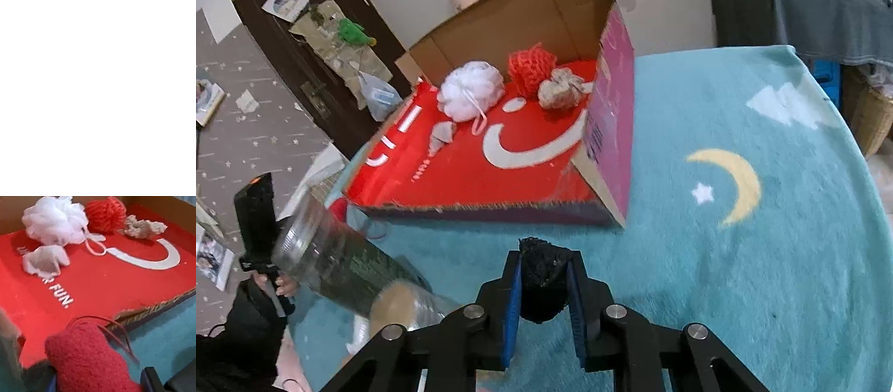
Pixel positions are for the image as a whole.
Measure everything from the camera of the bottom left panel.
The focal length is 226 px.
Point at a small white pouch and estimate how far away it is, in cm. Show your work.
Position in the image: (45, 259)
Edge pixels: (23, 269), (67, 255)
Span in pixels = √((67 − 23)² + (269 − 255)²) = 46 px
Real span ≈ 5.6 cm
Distance from the camera = focal length × real span / span in pixels = 226 × 5.6 / 46 = 27.5 cm
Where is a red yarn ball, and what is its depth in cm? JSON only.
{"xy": [105, 213], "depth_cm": 33.3}
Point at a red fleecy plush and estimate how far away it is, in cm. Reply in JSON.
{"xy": [96, 384], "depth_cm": 9.8}
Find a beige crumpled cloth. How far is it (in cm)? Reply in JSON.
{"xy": [142, 228], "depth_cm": 35.3}
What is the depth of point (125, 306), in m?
0.237
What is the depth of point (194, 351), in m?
0.215
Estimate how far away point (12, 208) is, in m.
0.302
